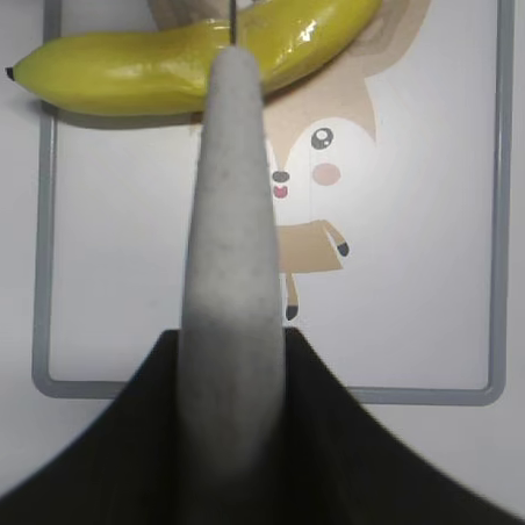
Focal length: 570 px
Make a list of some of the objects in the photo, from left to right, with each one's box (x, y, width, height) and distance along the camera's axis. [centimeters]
- yellow toy banana: [7, 0, 374, 116], 24.1 cm
- white cartoon tray: [33, 0, 480, 405], 26.8 cm

